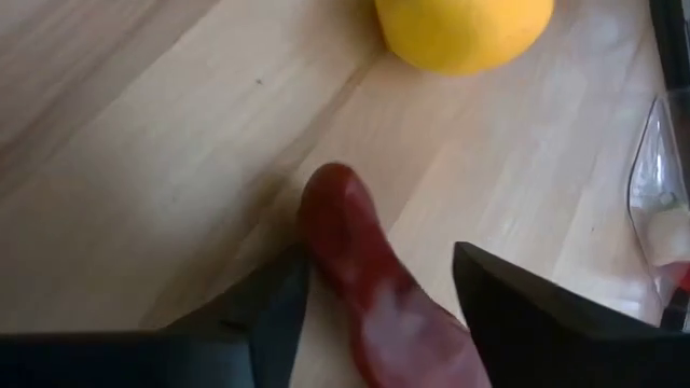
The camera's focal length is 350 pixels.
Q1. Quick sanity check: is the red chili @ (x=423, y=346) closer than 0.04 m to the end effector tips?
A1. yes

Q2. Gripper vs the yellow lemon @ (x=456, y=37) in the camera picture: move up or move down to point straight at it?
A2. up

Q3. The yellow lemon @ (x=456, y=37) is on the left or the right of the end effector?
A3. right

